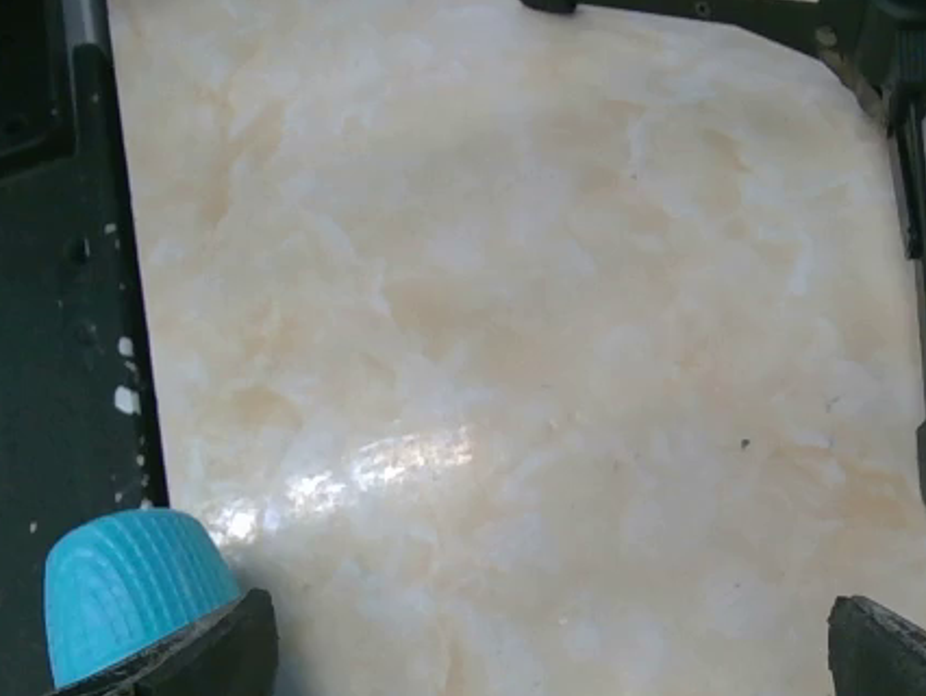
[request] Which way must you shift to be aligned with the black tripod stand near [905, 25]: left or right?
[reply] right
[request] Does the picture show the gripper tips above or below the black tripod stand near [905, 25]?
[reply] below
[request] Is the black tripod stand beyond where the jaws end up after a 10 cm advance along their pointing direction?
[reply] yep
